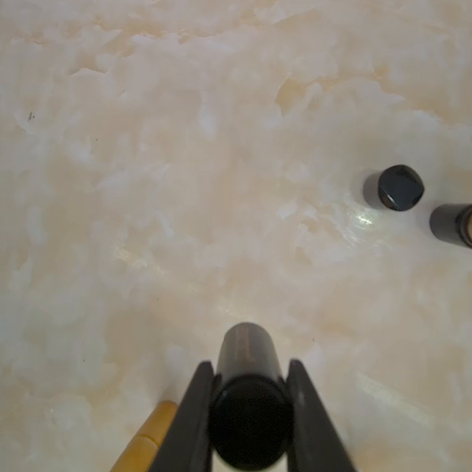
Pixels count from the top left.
the black cap @ (401,188) width estimate (centimetres) = 2.1
